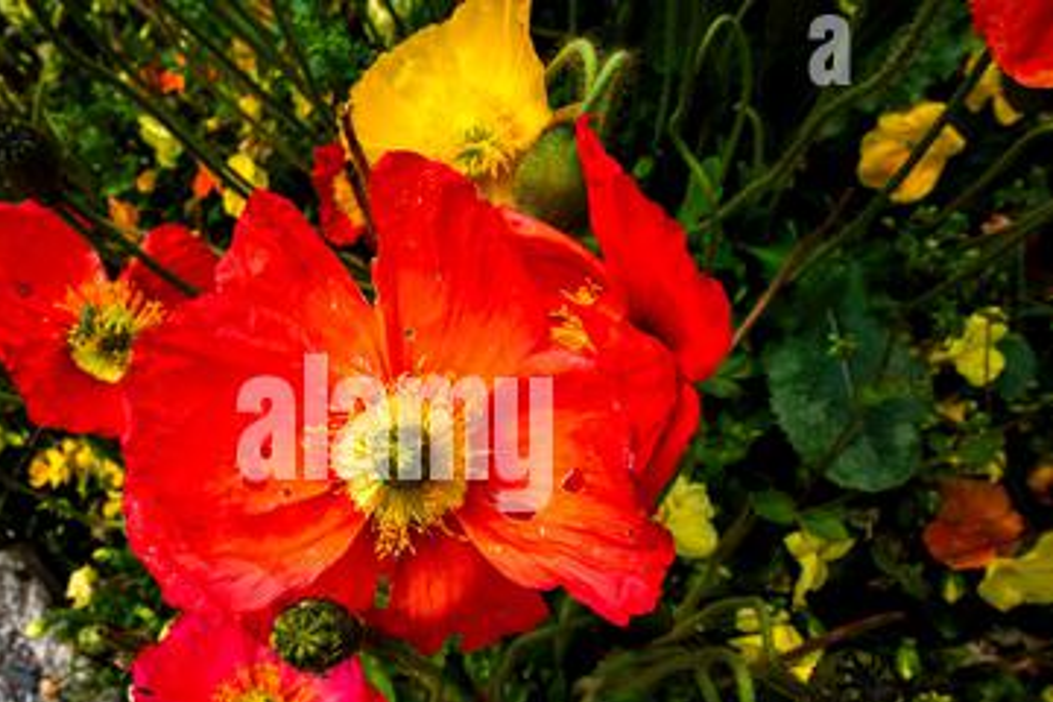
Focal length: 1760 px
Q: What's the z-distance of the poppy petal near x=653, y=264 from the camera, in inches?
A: 10.5 in
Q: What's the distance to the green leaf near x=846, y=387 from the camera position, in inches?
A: 17.6 in
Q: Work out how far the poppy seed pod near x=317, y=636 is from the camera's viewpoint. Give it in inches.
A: 12.0 in
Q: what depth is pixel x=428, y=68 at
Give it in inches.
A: 13.7 in
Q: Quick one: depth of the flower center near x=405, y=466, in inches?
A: 11.5 in
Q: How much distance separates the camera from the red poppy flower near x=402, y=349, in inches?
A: 12.0 in
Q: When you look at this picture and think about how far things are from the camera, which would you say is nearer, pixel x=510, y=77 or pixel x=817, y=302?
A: pixel x=510, y=77
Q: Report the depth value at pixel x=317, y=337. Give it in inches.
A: 11.8 in
